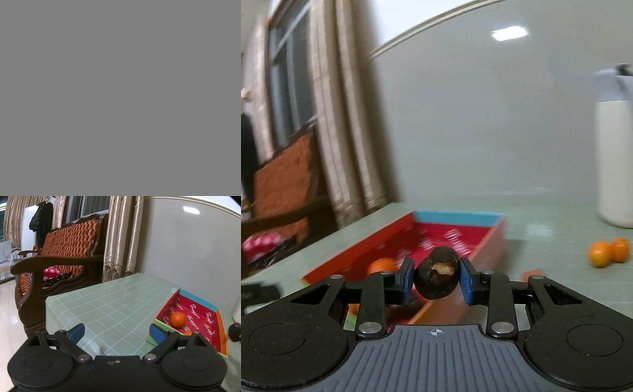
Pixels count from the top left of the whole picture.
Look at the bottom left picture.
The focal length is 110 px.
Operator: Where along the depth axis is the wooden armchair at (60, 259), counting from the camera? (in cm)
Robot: 49.1 cm
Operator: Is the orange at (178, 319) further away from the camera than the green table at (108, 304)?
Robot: no
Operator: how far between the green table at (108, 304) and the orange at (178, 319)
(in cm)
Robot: 18.8 cm
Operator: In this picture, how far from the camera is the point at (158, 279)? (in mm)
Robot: 636 mm
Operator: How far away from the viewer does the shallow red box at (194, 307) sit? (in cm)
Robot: 32.1 cm
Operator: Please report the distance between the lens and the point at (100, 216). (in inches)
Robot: 25.5 in
